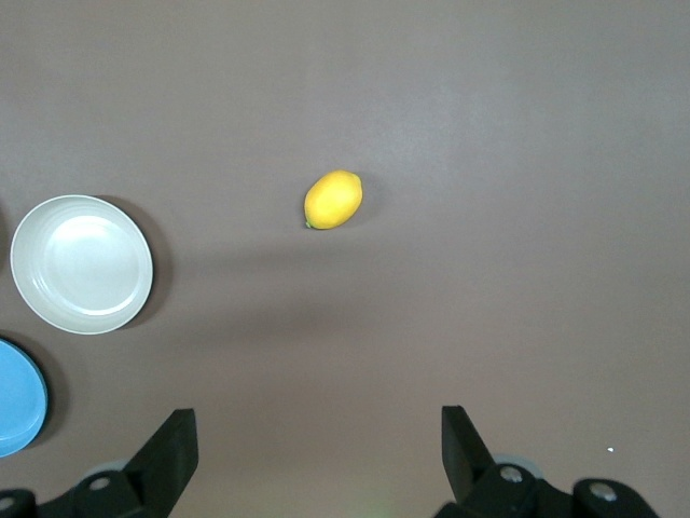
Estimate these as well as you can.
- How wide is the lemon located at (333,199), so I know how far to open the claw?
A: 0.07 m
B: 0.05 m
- A
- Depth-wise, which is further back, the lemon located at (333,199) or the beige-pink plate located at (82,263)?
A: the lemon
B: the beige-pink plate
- B
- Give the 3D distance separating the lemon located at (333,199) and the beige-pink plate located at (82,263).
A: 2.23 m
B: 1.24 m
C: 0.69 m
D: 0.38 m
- D
